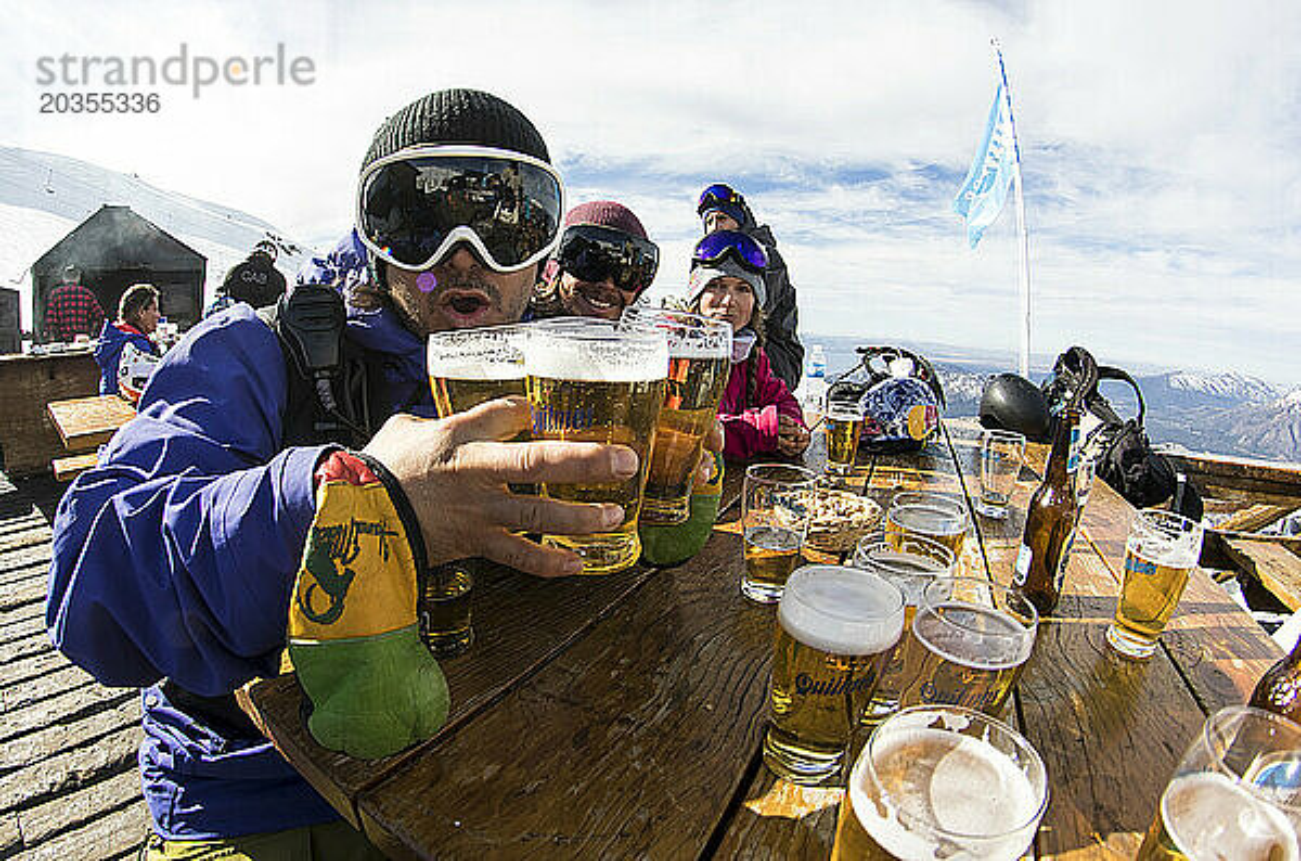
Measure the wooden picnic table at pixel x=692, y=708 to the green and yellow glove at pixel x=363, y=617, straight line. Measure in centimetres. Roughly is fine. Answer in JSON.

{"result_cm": 27}

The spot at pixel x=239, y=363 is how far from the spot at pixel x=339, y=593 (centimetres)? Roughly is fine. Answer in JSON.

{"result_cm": 40}

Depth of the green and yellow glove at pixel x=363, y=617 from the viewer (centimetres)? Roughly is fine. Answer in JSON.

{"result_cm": 53}

